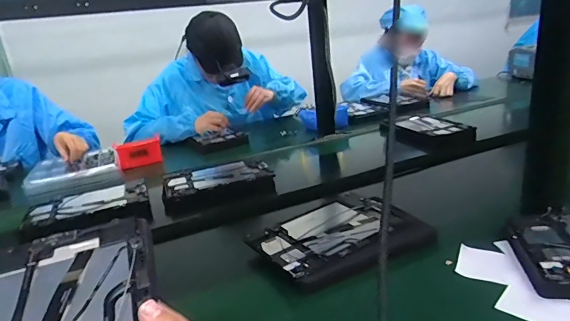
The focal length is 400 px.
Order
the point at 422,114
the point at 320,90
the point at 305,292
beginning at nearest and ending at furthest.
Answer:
1. the point at 305,292
2. the point at 320,90
3. the point at 422,114

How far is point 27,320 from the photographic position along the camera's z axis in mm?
275

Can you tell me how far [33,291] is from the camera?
30.5 cm

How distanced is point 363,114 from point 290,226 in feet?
2.609

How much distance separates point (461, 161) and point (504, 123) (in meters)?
0.634

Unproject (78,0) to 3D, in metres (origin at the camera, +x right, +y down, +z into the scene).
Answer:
(-0.432, -0.336, 0.840)

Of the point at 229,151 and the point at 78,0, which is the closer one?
the point at 78,0

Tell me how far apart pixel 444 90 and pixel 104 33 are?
148.5 centimetres

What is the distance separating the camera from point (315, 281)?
52.5cm

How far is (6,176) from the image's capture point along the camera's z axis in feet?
3.530

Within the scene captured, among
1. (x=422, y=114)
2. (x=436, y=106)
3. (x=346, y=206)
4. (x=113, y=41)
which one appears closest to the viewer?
(x=346, y=206)

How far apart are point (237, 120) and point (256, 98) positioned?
0.188 meters

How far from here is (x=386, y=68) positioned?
178.7 centimetres

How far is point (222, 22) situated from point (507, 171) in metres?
0.893

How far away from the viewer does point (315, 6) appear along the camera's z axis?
3.438 ft

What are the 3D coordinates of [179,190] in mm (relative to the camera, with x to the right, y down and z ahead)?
(-226, 64, 863)

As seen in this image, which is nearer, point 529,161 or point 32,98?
point 529,161

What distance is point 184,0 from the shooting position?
86.9 cm

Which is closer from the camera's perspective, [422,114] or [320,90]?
[320,90]

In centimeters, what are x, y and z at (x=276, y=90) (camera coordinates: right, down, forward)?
(-2.9, -25.2, 143.9)

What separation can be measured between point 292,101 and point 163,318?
1.277 meters

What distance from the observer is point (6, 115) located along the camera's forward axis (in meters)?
1.242

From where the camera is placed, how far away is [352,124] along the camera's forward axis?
4.451 feet
